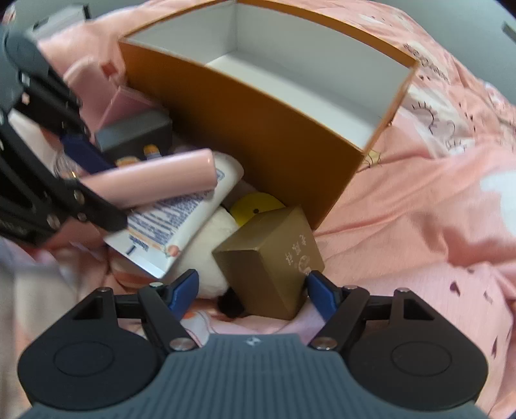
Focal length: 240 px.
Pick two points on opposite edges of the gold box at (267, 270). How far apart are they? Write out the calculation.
Actual span ≈ 7.1 cm
Endpoints: (233, 289), (316, 244)
Apparent span = √((316 - 233)² + (289 - 244)²) = 94 px
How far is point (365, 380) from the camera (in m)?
0.04
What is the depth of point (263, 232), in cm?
16.1
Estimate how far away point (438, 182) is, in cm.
23.9
